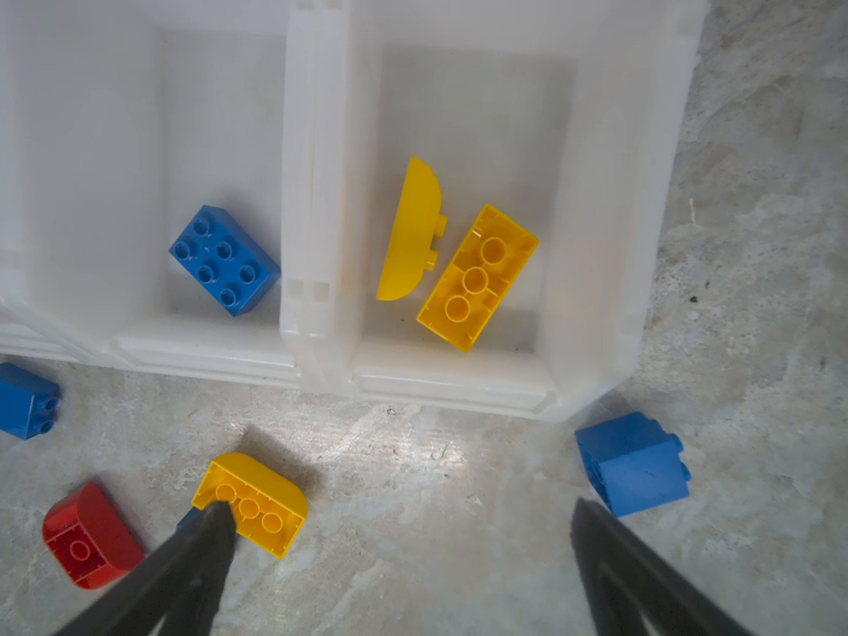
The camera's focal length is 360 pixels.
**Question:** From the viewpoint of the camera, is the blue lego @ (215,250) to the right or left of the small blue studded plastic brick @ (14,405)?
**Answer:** right

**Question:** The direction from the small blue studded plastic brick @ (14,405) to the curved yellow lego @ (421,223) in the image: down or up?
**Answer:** up

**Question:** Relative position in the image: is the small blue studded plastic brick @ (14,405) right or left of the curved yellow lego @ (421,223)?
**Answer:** left

